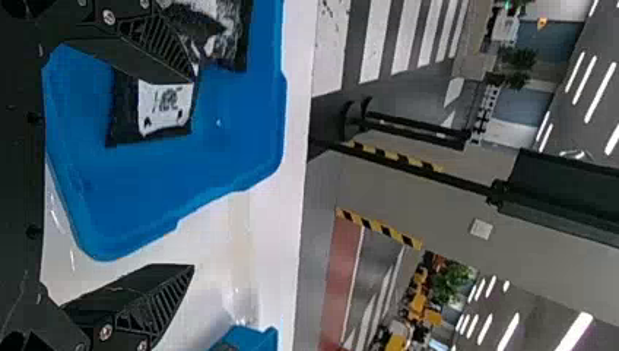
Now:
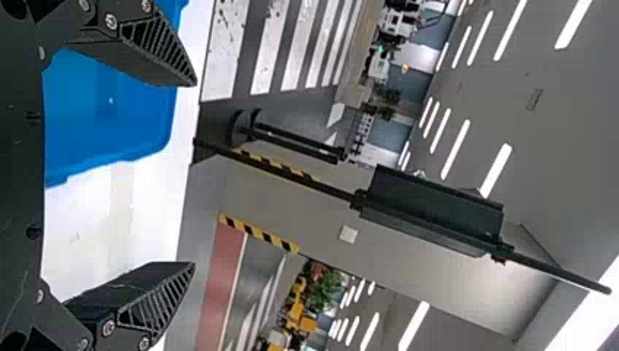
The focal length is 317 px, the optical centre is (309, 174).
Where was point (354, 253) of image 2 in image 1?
[489, 251]
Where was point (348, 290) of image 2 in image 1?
[476, 284]
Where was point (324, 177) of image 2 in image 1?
[449, 167]
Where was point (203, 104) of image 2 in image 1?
[314, 101]
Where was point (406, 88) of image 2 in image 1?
[544, 46]
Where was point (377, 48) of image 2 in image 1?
[502, 6]
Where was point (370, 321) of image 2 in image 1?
[508, 321]
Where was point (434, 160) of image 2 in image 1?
[591, 130]
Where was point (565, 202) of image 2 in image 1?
out of view
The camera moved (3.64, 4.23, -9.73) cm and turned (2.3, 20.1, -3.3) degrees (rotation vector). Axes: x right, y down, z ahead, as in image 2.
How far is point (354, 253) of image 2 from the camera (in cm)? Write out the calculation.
In image 1: (489, 251)
Lens distortion: small
With the camera's turn undone = (489, 251) rotated by (-2.3, -20.1, 3.3) degrees = (359, 261)
Shift in y = 261 - 253 = 8 px, too small to triangulate
Depth: about 265.9 cm
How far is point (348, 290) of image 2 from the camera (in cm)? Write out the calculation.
In image 1: (476, 284)
Lens distortion: small
With the camera's turn undone = (476, 284) rotated by (-2.3, -20.1, 3.3) degrees = (347, 292)
Shift in y = 292 - 290 = 2 px, too small to triangulate
Depth: about 1091.1 cm
